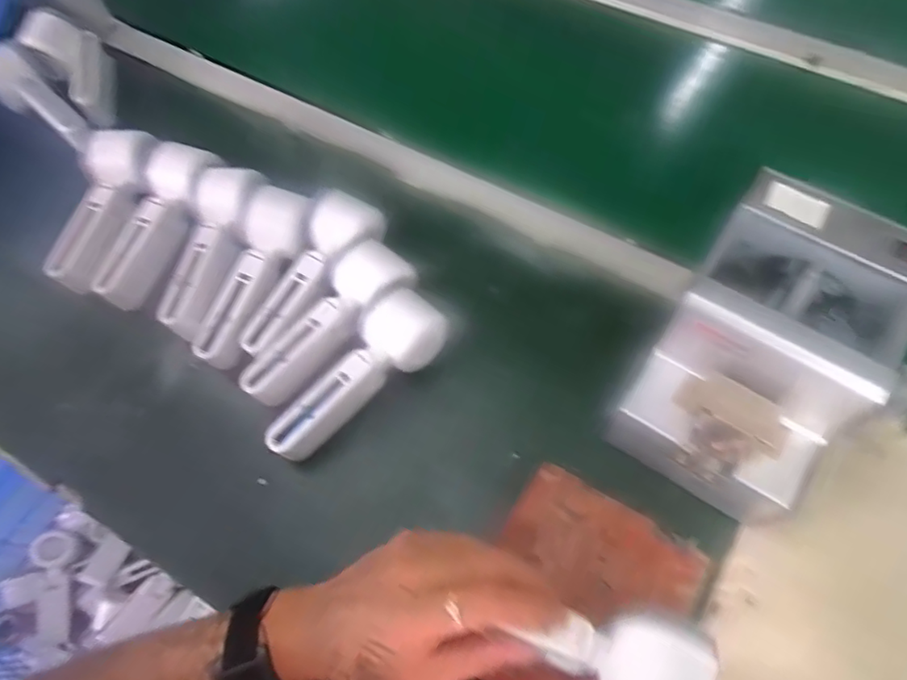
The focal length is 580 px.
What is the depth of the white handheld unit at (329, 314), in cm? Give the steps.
Opposite edges: (247, 393), (395, 252)
True size ~ 17.2 cm
Apparent size = sqrt((395 - 247)**2 + (393 - 252)**2) = 204 px
Distance from the camera = focal length * true size / apparent size = 580 * 17.2 / 204 = 48.9 cm
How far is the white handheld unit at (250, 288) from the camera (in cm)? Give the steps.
Opposite edges: (289, 191), (216, 368)
True size ~ 16.4 cm
Apparent size = sqrt((289 - 216)**2 + (368 - 191)**2) = 191 px
Distance from the camera = focal length * true size / apparent size = 580 * 16.4 / 191 = 49.8 cm
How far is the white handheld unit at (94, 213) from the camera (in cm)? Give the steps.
Opposite edges: (131, 130), (75, 292)
True size ~ 15.9 cm
Apparent size = sqrt((131 - 75)**2 + (292 - 130)**2) = 171 px
Distance from the camera = focal length * true size / apparent size = 580 * 15.9 / 171 = 53.9 cm
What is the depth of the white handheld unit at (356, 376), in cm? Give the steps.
Opposite edges: (428, 301), (290, 460)
True size ~ 17.0 cm
Apparent size = sqrt((428 - 290)**2 + (460 - 301)**2) = 211 px
Distance from the camera = focal length * true size / apparent size = 580 * 17.0 / 211 = 46.7 cm
